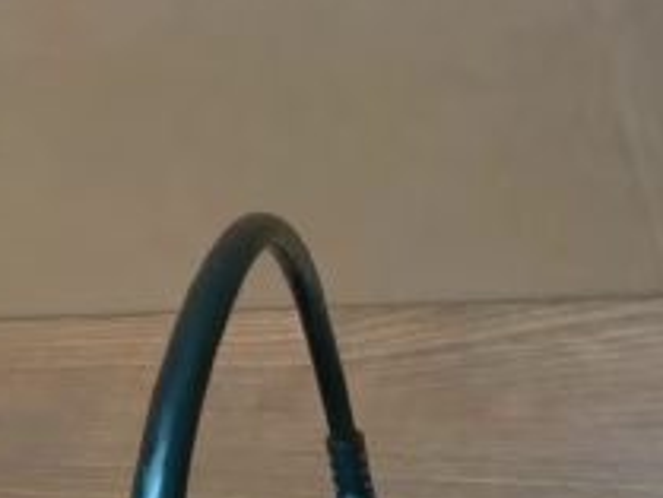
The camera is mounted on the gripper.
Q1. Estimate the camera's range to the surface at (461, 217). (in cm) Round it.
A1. Estimated at 60 centimeters.

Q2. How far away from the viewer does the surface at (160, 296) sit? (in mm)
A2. 768 millimeters from the camera.

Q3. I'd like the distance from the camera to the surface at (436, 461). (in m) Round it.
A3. Somewhere near 0.62 meters.

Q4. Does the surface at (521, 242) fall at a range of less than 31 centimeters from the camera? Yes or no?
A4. No

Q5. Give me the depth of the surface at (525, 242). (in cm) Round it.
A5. 61 centimeters.

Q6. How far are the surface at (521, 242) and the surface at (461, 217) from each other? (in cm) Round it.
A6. I'd say 4 centimeters.

